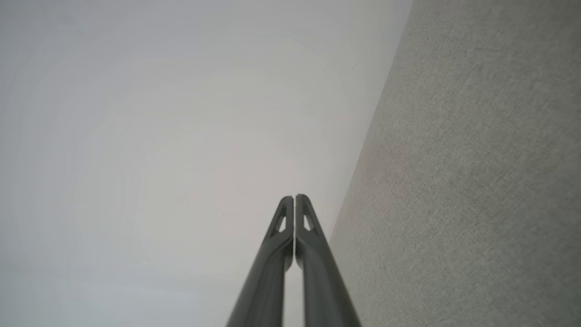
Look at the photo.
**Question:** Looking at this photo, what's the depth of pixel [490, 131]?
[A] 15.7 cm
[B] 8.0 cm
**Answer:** [A] 15.7 cm

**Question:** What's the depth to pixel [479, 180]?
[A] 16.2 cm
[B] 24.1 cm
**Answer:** [A] 16.2 cm

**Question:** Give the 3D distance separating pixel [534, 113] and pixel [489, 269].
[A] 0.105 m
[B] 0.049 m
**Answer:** [A] 0.105 m

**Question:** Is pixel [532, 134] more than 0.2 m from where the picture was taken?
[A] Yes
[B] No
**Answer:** [B] No

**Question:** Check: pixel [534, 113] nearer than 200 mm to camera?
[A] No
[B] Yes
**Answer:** [B] Yes

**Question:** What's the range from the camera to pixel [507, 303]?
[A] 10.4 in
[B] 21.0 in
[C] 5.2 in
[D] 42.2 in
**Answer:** [C] 5.2 in

